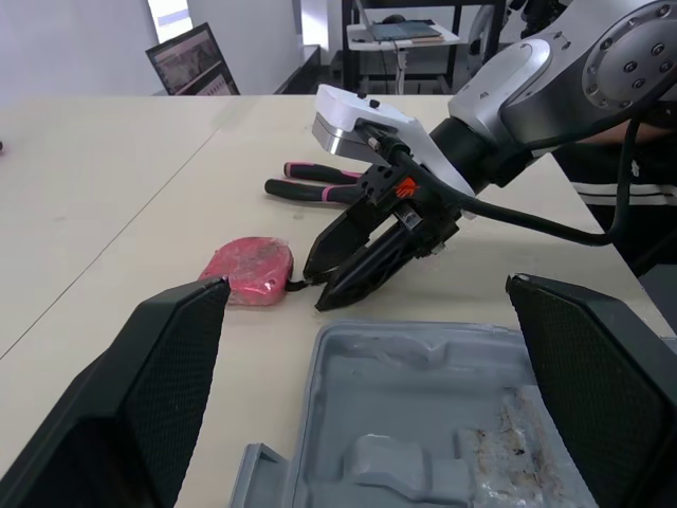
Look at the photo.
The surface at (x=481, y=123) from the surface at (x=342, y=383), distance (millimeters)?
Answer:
around 163mm
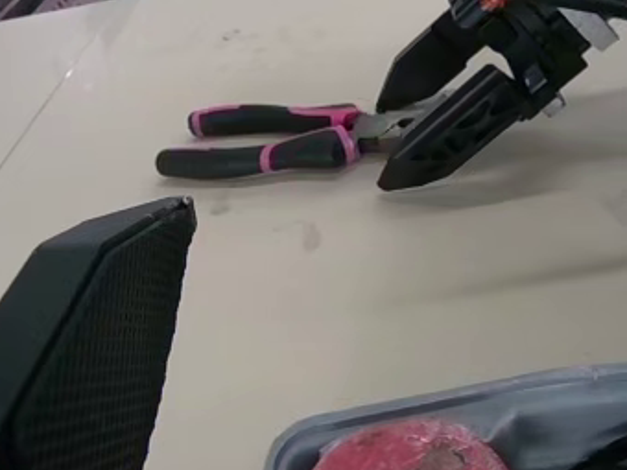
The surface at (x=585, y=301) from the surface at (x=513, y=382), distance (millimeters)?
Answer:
around 58mm
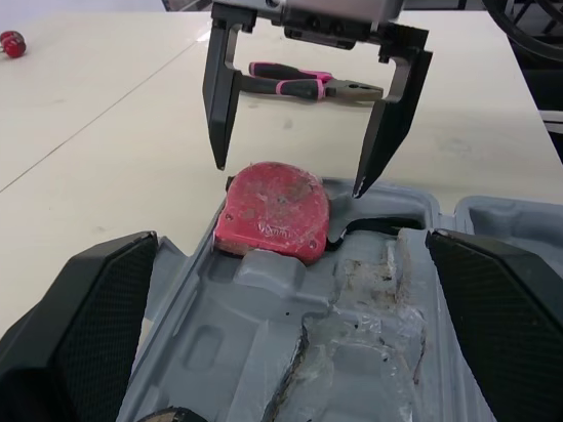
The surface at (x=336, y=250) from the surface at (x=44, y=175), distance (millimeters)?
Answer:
around 244mm
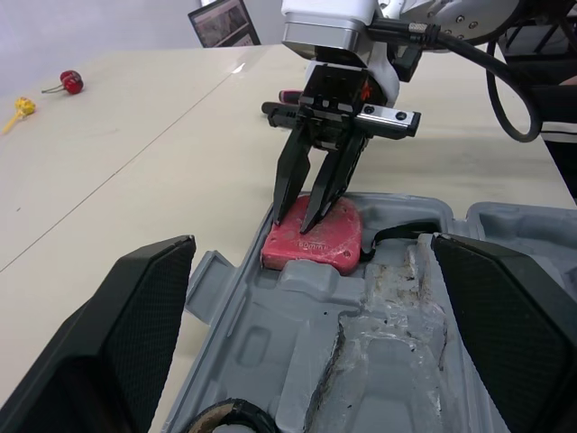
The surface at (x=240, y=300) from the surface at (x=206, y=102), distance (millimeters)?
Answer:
around 365mm
